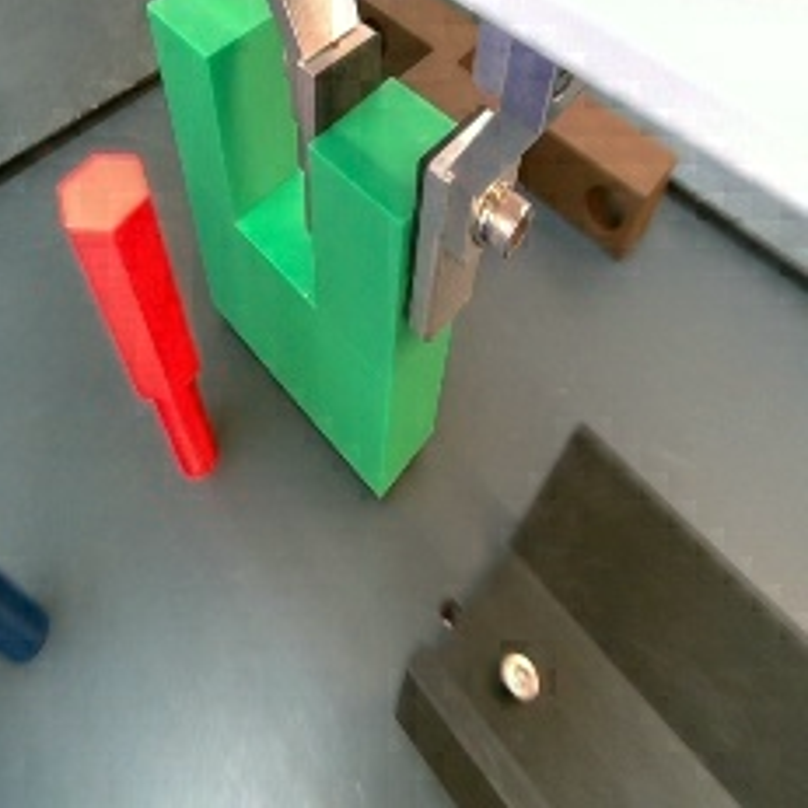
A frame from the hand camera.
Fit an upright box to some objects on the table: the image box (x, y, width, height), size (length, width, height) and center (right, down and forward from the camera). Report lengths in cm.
1. red hexagonal peg: [56, 154, 161, 322], [2.1, 1.9, 10.0], [-7.6, -1.3, 16.3] cm

